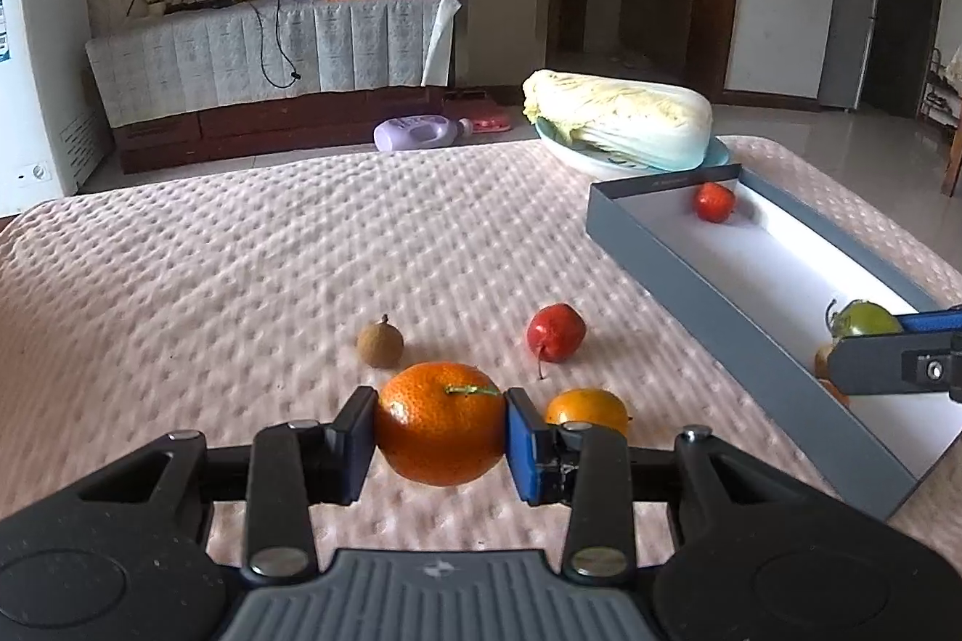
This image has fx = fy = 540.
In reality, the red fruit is 0.034 metres wide.
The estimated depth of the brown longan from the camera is 0.287 metres.
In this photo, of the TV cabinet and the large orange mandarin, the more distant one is the TV cabinet.
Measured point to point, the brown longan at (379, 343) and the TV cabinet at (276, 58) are 1.566 metres apart.
